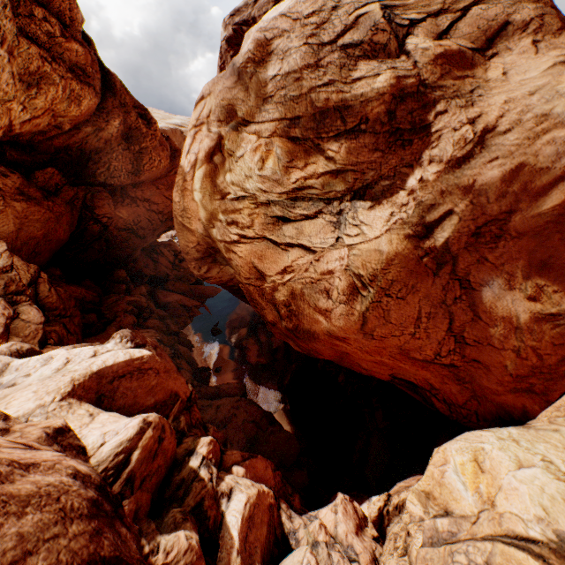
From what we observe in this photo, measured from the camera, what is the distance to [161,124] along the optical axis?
33.9 meters

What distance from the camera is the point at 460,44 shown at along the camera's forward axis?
13.1m

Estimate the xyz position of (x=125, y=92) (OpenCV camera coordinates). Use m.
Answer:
(-14.79, -17.95, 26.66)

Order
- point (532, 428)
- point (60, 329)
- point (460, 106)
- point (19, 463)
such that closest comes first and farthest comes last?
point (19, 463), point (532, 428), point (460, 106), point (60, 329)

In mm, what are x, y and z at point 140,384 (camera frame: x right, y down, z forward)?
(-5282, 3801, 10531)

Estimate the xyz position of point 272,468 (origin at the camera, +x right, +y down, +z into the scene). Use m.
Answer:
(-0.47, 8.68, 13.20)

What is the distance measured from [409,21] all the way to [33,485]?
805 inches

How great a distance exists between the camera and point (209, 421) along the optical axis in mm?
20094

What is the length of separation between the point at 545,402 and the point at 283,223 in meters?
13.7

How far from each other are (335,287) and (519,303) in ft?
23.9

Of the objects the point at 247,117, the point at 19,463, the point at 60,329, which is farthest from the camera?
the point at 60,329

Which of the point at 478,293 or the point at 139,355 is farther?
the point at 478,293

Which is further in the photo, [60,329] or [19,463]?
[60,329]

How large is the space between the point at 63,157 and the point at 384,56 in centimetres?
2828

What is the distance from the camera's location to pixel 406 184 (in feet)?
42.1

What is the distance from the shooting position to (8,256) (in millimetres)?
17875

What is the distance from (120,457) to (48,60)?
26.3 metres

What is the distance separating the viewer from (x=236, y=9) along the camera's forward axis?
111 feet

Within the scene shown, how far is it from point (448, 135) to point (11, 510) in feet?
52.1

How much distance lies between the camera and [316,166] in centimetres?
1443

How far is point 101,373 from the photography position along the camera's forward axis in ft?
30.7

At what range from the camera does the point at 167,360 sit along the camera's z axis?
12062 mm

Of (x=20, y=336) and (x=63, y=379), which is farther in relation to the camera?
(x=20, y=336)
